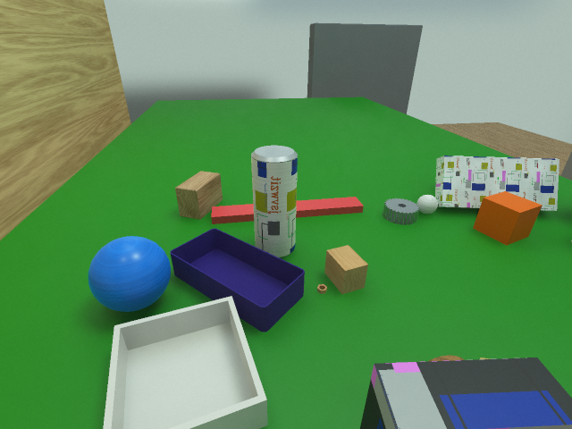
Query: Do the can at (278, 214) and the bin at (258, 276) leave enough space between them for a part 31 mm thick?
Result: no
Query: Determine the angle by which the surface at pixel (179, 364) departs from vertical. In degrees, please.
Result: ~90°
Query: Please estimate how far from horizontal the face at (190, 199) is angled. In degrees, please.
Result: ~90°
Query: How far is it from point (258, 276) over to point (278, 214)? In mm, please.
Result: ~77 mm
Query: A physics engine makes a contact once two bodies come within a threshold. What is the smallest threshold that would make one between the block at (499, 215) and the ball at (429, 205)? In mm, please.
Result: ~56 mm
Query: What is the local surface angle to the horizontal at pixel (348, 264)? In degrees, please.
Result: ~0°
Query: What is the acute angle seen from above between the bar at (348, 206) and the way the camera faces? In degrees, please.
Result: ~80°
